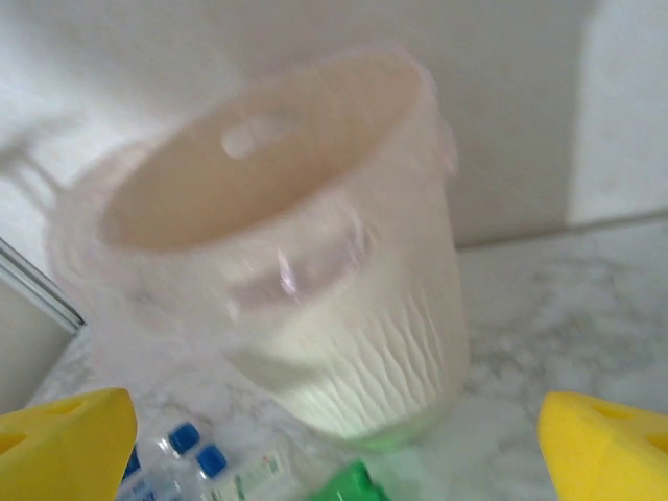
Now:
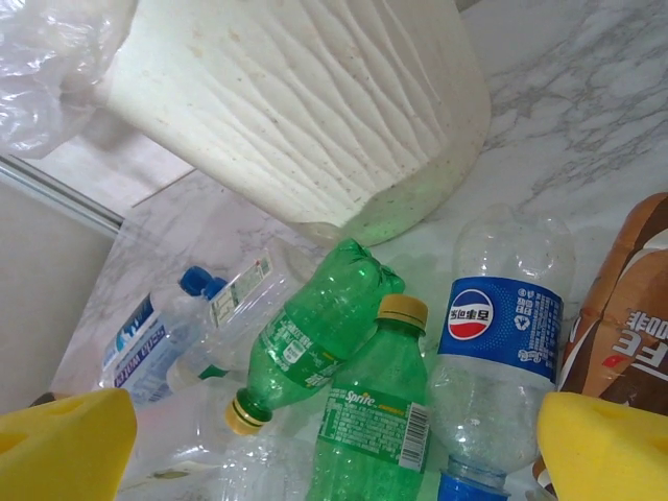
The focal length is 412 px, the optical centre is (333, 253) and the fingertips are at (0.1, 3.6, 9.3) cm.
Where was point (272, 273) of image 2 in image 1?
[284, 480]
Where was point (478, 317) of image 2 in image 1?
out of view
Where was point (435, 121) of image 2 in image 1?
[438, 383]
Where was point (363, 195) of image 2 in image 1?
[374, 426]
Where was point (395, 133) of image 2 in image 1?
[411, 392]
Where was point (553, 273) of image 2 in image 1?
out of view
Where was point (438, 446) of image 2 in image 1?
out of view
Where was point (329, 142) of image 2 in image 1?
[366, 397]
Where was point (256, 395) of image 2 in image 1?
out of view
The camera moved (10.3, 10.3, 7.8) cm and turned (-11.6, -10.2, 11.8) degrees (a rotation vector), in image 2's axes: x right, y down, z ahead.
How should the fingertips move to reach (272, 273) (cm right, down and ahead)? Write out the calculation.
In image 1: (284, 480)
Lens distortion: small
Corrected for the turn = (284, 480) rotated by (11.6, 10.2, -11.8) degrees = (394, 379)
Shift in x = 394 − 272 = 122 px
Pixels from centre = 394 − 333 = 61 px
Depth = (focal length × move right − pixels from centre × move ahead) ÷ shift = (412 × 10.3 − 61 × 7.8) ÷ 122 = (4243.6 − 475.8) ÷ 122 = 3767.8 ÷ 122 = 30.9 cm
Right of the camera = (x − centre x) × depth ÷ focal length = (272 − 333) × 30.9 ÷ 412 = -4.6 cm
Down from the camera = (y − centre y) × depth ÷ focal length = (273 − 253) × 30.9 ÷ 412 = 1.5 cm
From the fingertips = (right, down, depth) − fingertips = (-4.6, 1.5, 30.9) − (0.1, 3.6, 9.3) = (-4.7, -2.1, 21.6) cm
If I closed now, would that point be between the fingertips? no
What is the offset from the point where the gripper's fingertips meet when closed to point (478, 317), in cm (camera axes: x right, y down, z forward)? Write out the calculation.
In image 1: out of view, so can't triangulate
Estimated depth ≈ 19.9 cm
Right of the camera = (x − centre x) × depth ÷ focal length = (478 − 333) × 19.9 ÷ 412 = 7.0 cm
Down from the camera = (y − centre y) × depth ÷ focal length = (317 − 253) × 19.9 ÷ 412 = 3.1 cm
From the fingertips = (right, down, depth) − fingertips = (7.0, 3.1, 19.9) − (0.1, 3.6, 9.3) = (6.9, -0.5, 10.6) cm
If I closed now, would that point be between the fingertips? no
